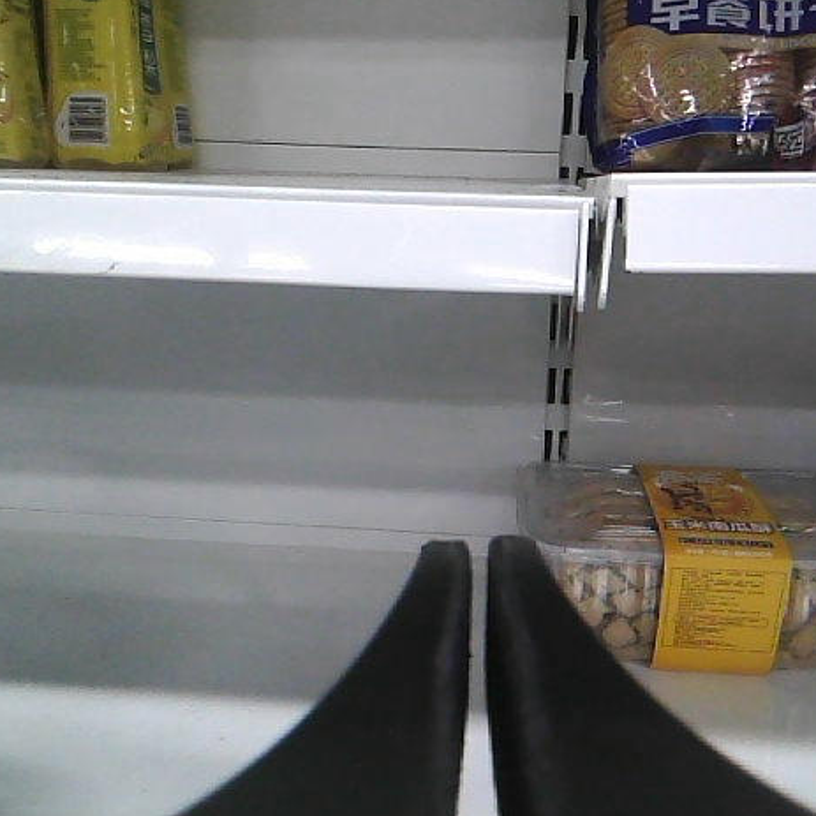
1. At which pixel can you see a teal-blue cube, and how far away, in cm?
I don't see a teal-blue cube.
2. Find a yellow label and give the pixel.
<702, 566>
